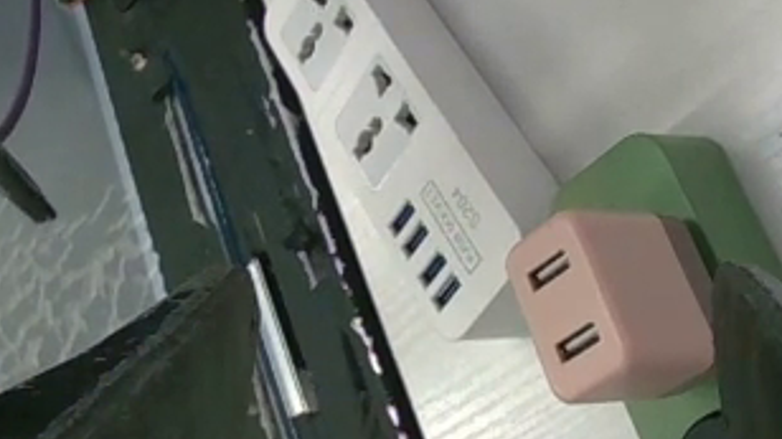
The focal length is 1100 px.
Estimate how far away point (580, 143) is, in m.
0.34
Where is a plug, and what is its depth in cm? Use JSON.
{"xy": [610, 285], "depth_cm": 24.1}
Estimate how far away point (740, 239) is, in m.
0.28
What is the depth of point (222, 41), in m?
0.49
